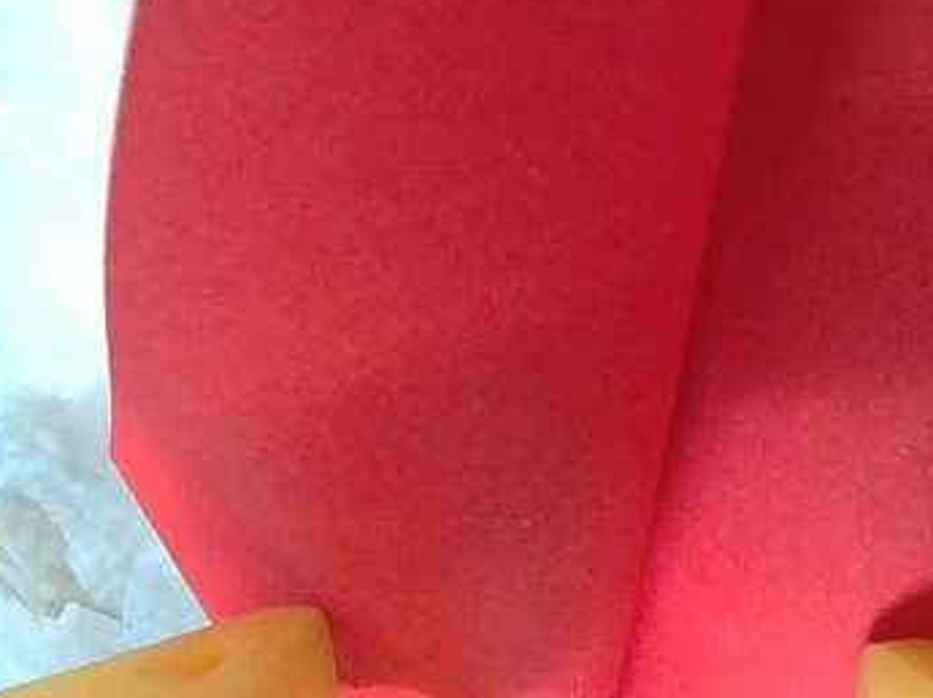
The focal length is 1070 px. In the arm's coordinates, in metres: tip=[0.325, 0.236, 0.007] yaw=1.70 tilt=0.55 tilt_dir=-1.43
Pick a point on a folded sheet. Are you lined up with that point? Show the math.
Folded sheet: pixel (885, 79)
Spot straight below the gripper: (642, 630)
Gap right in the image ≈ 0.015 m
Gap up in the image ≈ 0.053 m
Image right, in the arm's axes = (cos(yaw), sin(yaw)) = (cos(1.70), sin(1.70)) = (-0.129, 0.992)
Image up, in the arm's axes = (-sin(yaw), cos(yaw)) = (-0.992, -0.129)
Move = gap right × image right + gap up × image up = 0.015 × (-0.129, 0.992) + 0.053 × (-0.992, -0.129) = (-0.055, 0.008) m
New position = tip + move = (0.325, 0.236) + (-0.055, 0.008) = (0.270, 0.244) m
Length of the move = √((-0.055)² + 0.008²) = 0.056 m
Lined up (within 0.02 m)? 0.056 ≥ 0.02, so no
